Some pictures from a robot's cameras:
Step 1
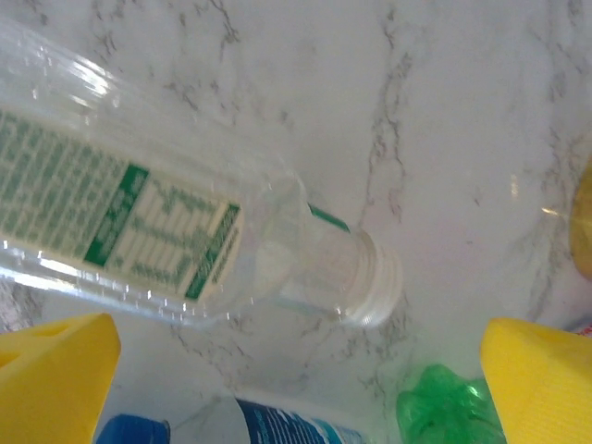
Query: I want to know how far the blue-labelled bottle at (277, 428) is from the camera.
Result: Close to 17.3 centimeters.
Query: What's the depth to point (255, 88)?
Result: That's 14.4 centimeters.
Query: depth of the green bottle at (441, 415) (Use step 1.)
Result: The green bottle at (441, 415) sits about 20.0 centimeters away.
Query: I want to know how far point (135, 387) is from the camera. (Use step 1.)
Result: Its depth is about 17.1 centimeters.
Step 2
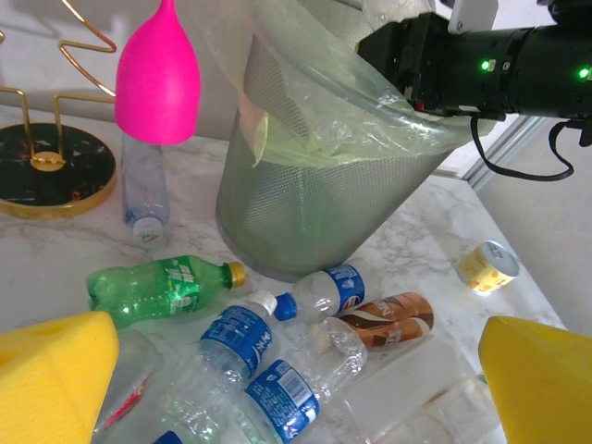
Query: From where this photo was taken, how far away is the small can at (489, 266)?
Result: 58.4 centimeters from the camera.
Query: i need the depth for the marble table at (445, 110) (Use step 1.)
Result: 17.5 centimeters.
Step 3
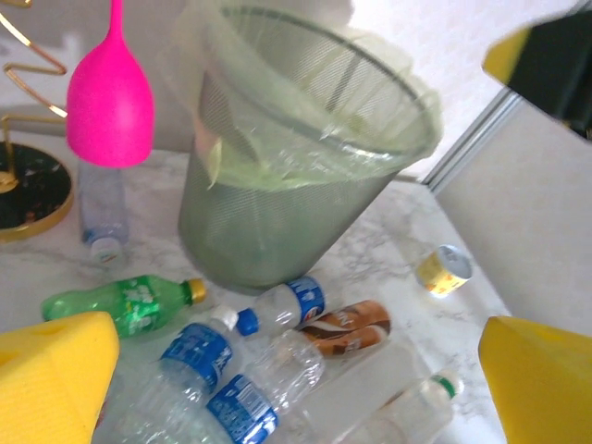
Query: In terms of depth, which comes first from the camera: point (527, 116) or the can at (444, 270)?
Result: The can at (444, 270), it seems.
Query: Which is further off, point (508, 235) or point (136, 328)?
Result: I'd go with point (508, 235).
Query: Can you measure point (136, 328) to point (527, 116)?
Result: 83.1 centimeters or so.
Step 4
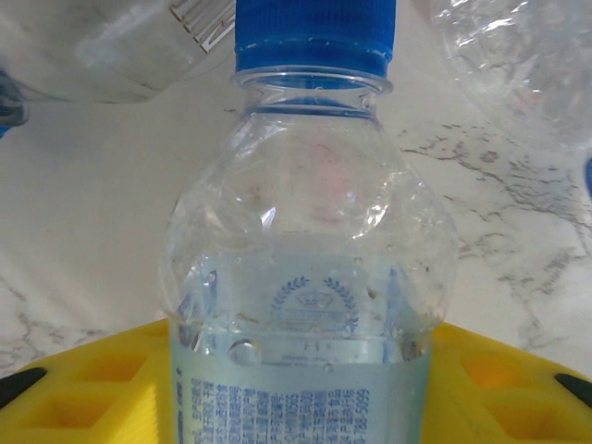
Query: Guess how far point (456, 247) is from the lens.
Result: It's roughly 12.4 centimeters from the lens.
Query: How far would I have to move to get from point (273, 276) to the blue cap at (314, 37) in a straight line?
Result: Close to 4.7 centimeters.
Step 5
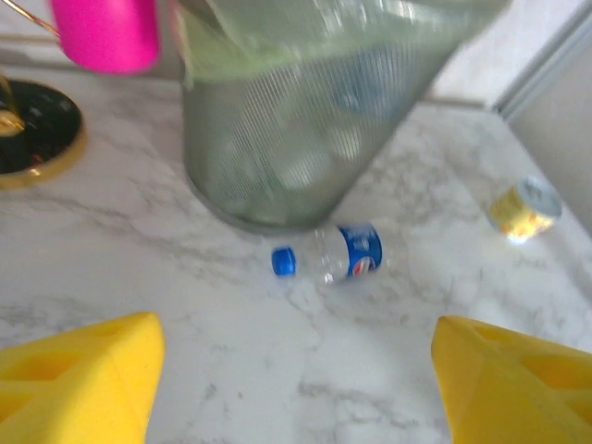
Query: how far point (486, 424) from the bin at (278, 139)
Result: My estimate is 25.2 centimeters.
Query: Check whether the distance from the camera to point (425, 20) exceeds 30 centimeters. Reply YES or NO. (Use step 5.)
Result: NO
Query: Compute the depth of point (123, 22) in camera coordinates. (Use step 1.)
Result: Maybe 12.2 centimeters.
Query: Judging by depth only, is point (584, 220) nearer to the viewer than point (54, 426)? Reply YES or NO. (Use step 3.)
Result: NO
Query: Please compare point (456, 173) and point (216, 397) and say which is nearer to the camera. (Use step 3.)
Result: That would be point (216, 397).
